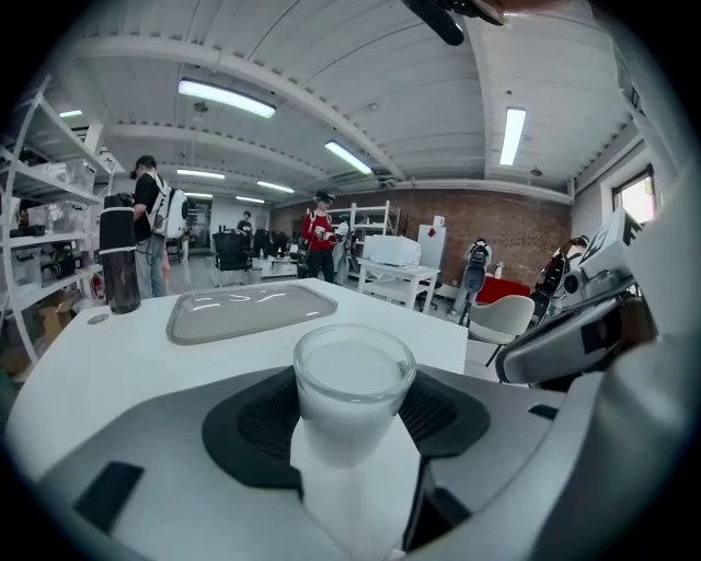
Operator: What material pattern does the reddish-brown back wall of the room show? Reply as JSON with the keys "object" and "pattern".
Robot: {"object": "back wall", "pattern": "brick"}
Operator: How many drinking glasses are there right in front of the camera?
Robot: There is one drinking glass right in front of the camera.
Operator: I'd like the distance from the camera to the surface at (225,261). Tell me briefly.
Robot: 2.31 meters from the camera.
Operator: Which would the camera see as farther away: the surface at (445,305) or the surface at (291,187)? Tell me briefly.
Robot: The surface at (291,187) is deeper.
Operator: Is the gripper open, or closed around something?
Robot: Closed around a glass
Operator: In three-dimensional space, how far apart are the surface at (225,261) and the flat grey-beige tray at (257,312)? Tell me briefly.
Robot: 2.69 meters or so.
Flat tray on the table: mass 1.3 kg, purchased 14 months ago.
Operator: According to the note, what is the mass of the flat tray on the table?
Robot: The flat tray has a mass of 1.3 kg.
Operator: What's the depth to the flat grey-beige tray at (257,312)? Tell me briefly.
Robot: It's 0.33 meters away.
